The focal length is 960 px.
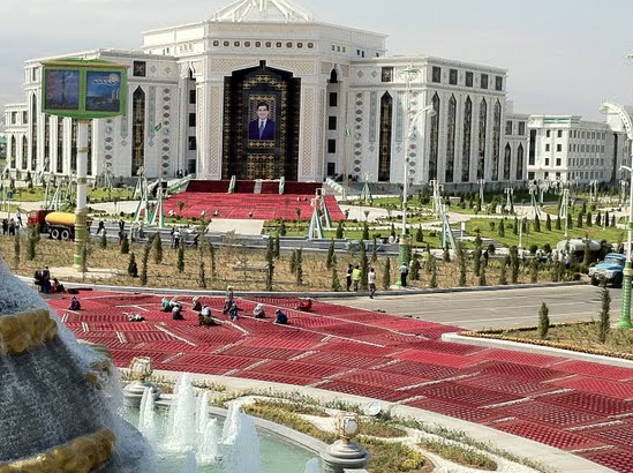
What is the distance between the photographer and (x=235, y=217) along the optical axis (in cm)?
7090

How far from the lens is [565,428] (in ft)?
64.5

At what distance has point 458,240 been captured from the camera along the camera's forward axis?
55.4 metres

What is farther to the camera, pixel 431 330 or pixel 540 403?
pixel 431 330

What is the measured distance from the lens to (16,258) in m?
41.0

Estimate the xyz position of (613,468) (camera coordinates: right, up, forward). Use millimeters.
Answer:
(5179, -4051, 17151)

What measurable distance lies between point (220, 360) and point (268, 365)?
1270 mm

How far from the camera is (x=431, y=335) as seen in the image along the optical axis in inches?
1150

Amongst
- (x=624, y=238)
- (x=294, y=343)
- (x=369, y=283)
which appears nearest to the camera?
(x=294, y=343)

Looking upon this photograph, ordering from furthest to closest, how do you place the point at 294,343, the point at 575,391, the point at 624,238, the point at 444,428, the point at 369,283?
the point at 624,238
the point at 369,283
the point at 294,343
the point at 575,391
the point at 444,428

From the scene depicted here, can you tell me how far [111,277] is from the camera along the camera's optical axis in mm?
38219

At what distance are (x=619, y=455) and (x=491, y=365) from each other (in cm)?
739

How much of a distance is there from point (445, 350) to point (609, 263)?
63.6 feet

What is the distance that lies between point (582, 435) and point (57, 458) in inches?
443

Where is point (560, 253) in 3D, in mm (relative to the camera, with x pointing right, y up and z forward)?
(12028, -815, 48072)

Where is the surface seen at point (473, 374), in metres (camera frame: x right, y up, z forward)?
(3.89, -3.43, 24.22)

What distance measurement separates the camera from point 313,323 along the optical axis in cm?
3059

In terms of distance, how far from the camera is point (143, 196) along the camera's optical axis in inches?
2696

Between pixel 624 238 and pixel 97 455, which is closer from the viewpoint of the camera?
pixel 97 455

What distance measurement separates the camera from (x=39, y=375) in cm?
1251

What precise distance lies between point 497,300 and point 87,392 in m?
26.6

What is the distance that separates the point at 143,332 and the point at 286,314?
5.03m
